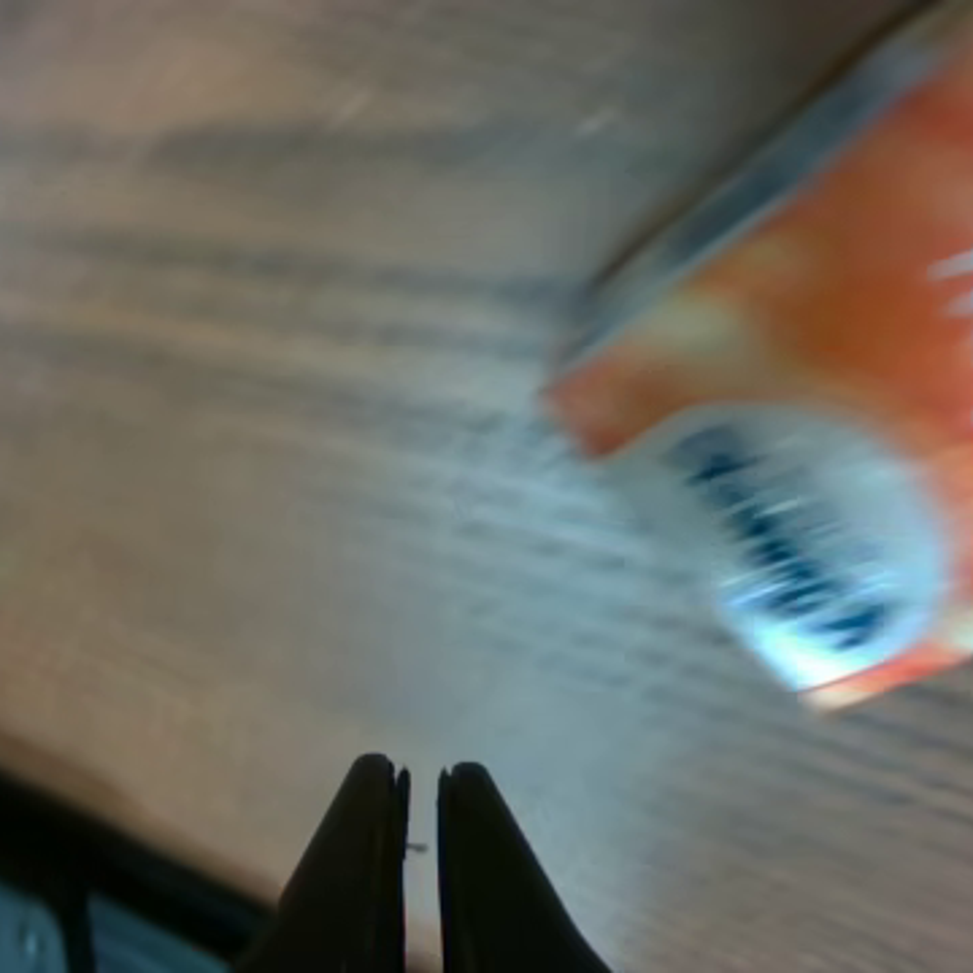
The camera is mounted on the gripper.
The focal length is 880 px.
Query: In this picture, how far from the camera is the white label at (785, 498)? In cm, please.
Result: 9.1 centimeters
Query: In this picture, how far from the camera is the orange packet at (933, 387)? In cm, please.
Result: 8.1 centimeters
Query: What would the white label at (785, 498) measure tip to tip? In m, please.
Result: 0.034 meters
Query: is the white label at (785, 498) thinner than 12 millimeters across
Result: No
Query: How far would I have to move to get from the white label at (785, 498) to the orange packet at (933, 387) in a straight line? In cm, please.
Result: 1.8 centimeters
